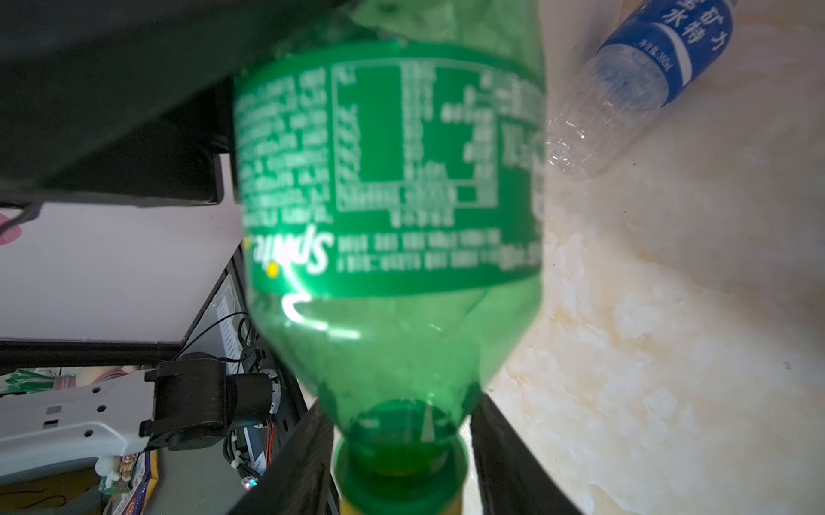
Query: Left or right of the claw is the blue label?
Result: right
Query: Given the gripper's current pointing direction, how far ahead of the fingertips is the blue label? No need to be exact.
Result: approx. 0.16 m
